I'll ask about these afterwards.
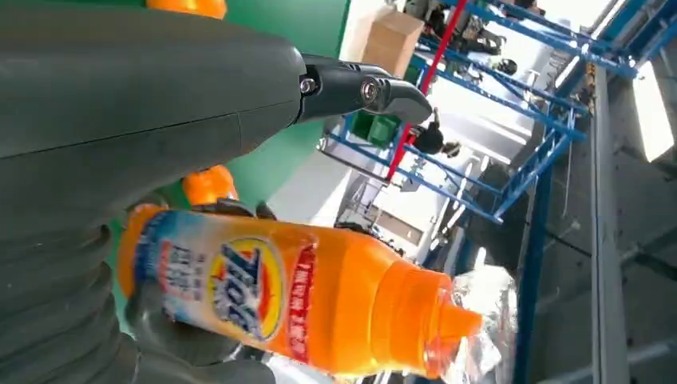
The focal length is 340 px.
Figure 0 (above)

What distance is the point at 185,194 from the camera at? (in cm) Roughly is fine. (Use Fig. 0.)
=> 56
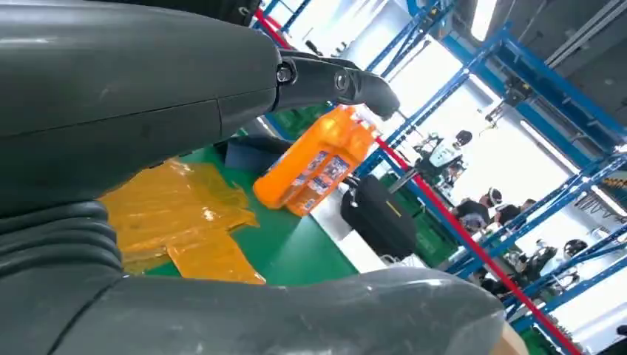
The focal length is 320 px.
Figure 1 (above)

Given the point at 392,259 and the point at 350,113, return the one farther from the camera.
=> point at 392,259
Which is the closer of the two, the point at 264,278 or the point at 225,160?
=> point at 264,278
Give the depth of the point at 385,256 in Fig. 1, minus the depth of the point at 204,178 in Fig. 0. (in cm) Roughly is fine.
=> 38
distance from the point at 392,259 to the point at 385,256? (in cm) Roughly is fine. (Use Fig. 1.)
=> 3
